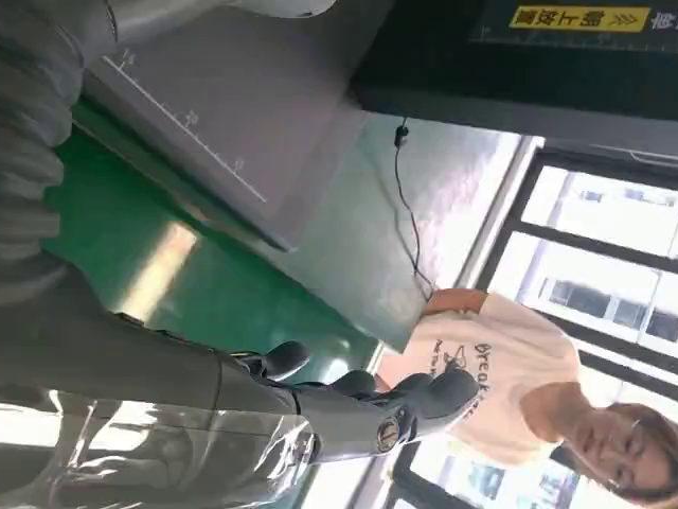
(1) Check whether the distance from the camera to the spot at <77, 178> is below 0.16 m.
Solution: nope
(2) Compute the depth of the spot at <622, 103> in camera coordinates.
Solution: 0.277 m
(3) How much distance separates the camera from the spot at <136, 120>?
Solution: 0.273 m
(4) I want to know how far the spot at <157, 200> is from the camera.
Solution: 0.350 m
